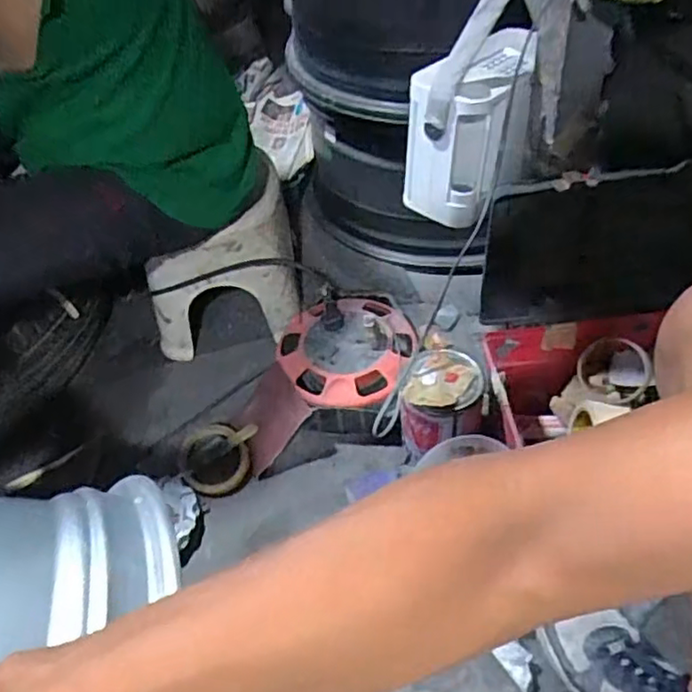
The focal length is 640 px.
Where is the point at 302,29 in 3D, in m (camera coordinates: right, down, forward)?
(-0.064, -0.464, 0.913)

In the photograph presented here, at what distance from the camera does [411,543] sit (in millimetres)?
280

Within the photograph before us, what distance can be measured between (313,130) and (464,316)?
1.434 feet

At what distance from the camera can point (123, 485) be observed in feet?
1.831

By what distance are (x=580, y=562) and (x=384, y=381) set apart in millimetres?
613

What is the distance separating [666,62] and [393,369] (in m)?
0.857

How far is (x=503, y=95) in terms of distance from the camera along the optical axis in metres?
0.634

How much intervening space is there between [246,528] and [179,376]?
293 mm

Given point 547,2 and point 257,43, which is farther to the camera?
point 257,43

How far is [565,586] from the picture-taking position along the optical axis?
278 mm

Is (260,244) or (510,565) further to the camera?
(260,244)

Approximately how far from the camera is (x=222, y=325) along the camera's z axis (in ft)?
3.389

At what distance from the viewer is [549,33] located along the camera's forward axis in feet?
2.014

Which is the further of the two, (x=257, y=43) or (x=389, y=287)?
(x=257, y=43)

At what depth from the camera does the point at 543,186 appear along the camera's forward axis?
26.53 inches

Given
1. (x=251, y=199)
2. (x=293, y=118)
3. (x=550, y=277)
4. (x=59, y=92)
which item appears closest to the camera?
(x=59, y=92)

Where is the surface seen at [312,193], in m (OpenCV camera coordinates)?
(-0.062, -0.278, 1.150)

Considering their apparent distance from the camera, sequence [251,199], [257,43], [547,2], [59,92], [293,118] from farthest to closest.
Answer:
[257,43] > [293,118] > [251,199] > [59,92] > [547,2]

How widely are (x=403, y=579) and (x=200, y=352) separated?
0.801m

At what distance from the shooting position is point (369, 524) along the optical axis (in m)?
0.284

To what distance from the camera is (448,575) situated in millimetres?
278

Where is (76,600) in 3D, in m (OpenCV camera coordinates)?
(-0.167, 0.158, 0.399)

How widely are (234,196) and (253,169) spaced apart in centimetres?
6.2
